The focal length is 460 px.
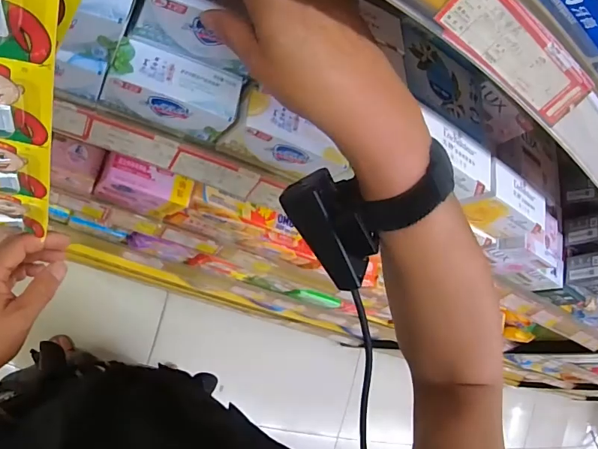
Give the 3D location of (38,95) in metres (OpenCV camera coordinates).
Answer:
(-0.091, -0.048, 0.141)

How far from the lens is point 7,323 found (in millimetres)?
278

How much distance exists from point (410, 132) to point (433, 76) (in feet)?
0.525

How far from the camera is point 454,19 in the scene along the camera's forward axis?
188 mm

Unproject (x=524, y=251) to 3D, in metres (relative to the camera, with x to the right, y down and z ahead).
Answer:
(0.256, 0.028, 0.468)

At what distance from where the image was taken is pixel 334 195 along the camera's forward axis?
27.5cm

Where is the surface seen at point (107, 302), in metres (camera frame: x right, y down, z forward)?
(-0.497, 0.209, 1.130)

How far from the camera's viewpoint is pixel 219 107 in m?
0.326

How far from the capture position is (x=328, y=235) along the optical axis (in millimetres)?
271

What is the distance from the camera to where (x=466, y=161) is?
35.6 cm

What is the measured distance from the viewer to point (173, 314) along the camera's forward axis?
4.195 ft

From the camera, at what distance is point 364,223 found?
0.263 m

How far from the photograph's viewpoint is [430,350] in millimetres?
297
